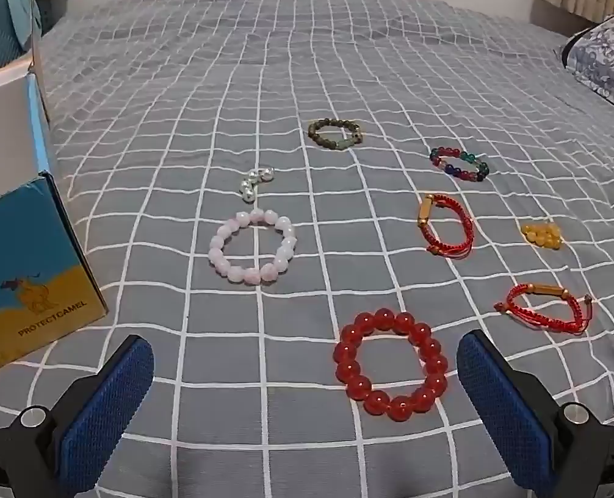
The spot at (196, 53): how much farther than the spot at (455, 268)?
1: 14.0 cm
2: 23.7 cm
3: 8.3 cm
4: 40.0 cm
4
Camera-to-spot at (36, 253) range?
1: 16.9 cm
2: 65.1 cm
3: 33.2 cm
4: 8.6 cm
1
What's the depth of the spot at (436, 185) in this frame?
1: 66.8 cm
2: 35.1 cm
2
